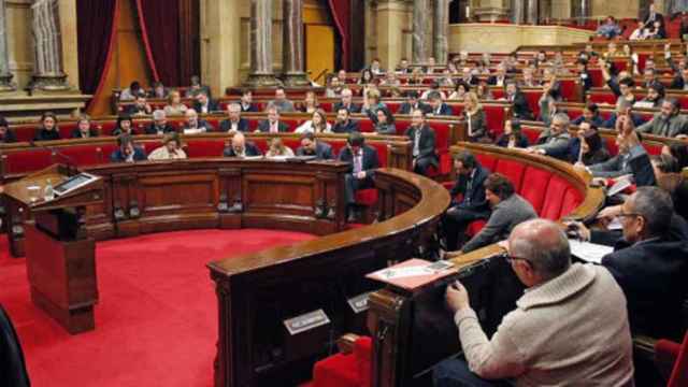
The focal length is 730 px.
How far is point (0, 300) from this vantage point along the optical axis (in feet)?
17.7

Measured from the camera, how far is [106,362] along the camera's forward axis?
4.34m

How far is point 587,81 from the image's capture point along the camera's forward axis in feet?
42.7

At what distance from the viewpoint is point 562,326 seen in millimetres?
2193

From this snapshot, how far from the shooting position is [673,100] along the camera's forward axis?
7523 millimetres

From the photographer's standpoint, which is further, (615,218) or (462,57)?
(462,57)

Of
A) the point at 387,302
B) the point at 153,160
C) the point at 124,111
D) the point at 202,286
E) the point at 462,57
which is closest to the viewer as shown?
the point at 387,302

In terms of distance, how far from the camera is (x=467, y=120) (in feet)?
31.4

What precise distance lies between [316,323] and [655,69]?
36.5ft

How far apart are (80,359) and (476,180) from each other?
3.51 m

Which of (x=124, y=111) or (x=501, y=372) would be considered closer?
(x=501, y=372)

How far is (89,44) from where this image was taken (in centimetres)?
1380

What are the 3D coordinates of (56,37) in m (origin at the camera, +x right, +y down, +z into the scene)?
(-4.49, -2.44, 11.42)

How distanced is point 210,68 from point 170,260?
29.5ft

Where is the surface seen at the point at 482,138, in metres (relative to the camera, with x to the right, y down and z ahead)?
(1.78, -0.71, 9.42)

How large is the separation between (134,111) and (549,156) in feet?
22.3

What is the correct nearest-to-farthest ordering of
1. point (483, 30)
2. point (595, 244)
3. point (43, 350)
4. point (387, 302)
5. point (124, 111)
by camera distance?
1. point (387, 302)
2. point (595, 244)
3. point (43, 350)
4. point (124, 111)
5. point (483, 30)

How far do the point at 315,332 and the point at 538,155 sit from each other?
3.52m

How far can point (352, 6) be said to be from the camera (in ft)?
60.9

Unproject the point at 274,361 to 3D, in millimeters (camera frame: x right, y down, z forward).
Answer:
(-339, 822, 3572)

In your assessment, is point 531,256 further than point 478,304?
No

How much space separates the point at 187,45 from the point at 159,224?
8.46 metres

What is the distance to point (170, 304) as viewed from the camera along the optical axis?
5.34 meters
